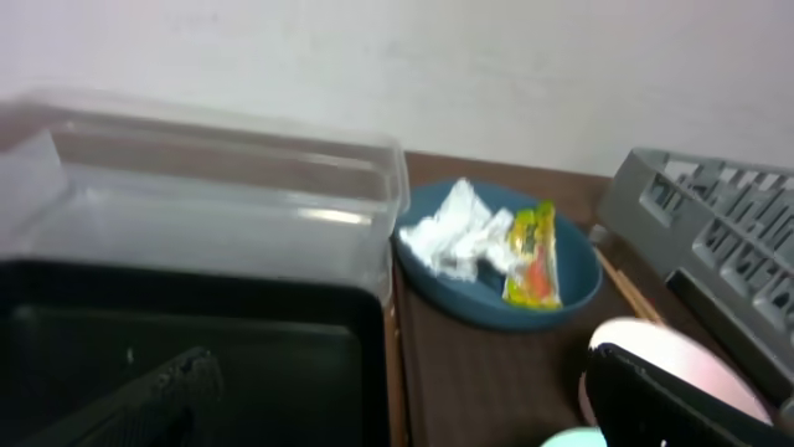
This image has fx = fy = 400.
What lateral offset do the fingertips have to make up to be aligned with the blue plate @ (469, 299)?
1. right 5.7 cm
2. left 5.7 cm
1. right 5.7 cm
